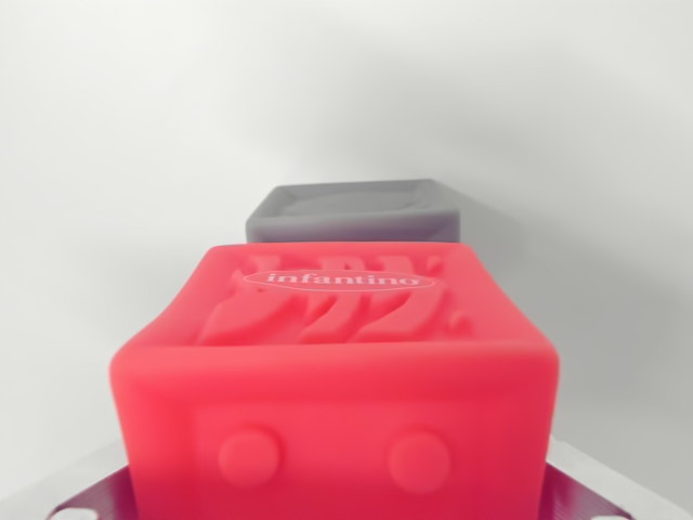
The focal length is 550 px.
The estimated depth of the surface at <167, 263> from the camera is 0.191m.
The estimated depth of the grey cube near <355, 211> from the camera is 0.139m.
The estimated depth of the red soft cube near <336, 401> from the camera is 0.070m.
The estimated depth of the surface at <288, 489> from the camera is 0.075m.
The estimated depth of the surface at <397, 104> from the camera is 0.176m.
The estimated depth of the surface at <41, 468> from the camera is 0.215m.
